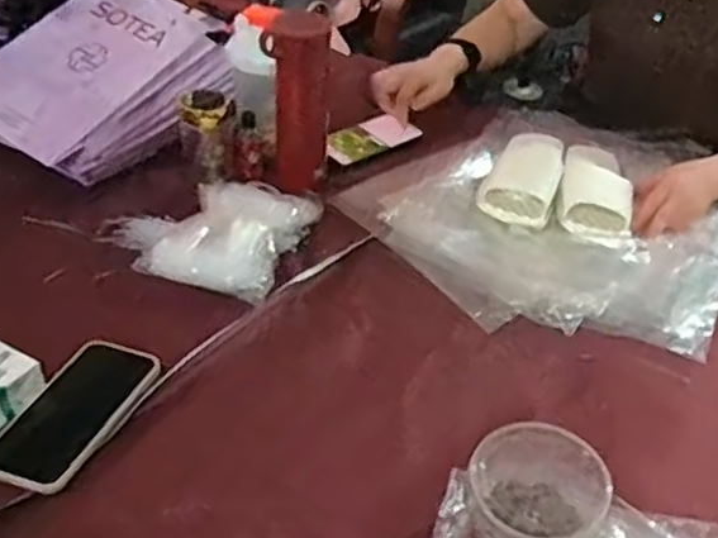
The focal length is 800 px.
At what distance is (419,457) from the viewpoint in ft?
2.420

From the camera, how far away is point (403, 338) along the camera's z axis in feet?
2.726

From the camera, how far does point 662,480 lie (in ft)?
2.396

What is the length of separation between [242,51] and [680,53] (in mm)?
623

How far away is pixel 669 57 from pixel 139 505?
92.9cm

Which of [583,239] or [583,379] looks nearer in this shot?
[583,379]

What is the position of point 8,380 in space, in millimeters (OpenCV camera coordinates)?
(-299, 97, 738)

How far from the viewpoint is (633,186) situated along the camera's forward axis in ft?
3.367

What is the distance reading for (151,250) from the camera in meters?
0.876

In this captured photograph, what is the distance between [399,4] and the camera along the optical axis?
5.848 feet

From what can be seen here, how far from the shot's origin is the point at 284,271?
89.3cm

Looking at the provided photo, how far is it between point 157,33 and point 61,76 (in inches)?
5.03

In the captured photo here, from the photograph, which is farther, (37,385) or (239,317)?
(239,317)

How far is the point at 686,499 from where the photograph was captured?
0.716 m

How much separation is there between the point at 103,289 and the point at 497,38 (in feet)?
2.389

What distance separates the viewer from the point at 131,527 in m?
0.685

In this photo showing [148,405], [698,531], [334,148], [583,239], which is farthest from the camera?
[334,148]

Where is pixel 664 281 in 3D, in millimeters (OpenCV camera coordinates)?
(347, 14, 880)

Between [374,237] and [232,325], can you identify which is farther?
[374,237]

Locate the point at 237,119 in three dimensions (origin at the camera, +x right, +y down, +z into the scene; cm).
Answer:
(-14.3, -17.9, 100.0)

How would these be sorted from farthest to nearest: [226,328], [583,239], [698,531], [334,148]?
1. [334,148]
2. [583,239]
3. [226,328]
4. [698,531]

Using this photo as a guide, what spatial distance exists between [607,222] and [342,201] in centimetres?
32.5

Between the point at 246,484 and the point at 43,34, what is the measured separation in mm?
653
